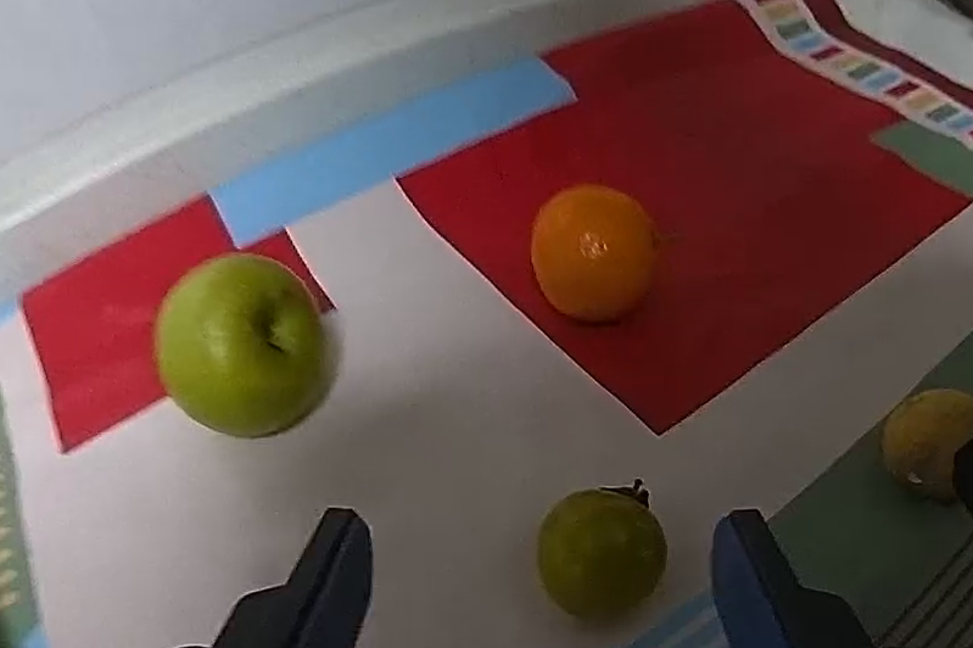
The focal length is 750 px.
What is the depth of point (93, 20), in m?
0.229
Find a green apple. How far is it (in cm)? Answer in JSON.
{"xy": [242, 344], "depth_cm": 18.2}
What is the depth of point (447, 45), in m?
0.313
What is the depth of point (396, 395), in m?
0.214
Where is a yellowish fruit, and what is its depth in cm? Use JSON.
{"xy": [924, 441], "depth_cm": 16.4}
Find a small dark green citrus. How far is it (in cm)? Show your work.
Pixel: (602, 554)
Edges: (539, 576), (663, 534)
Size in pixels = √((663 - 539)² + (576 - 534)²) = 131 px
Real size ≈ 2.8 cm
Depth = focal length · real size / size in pixels = 750 · 2.8 / 131 = 16.0 cm
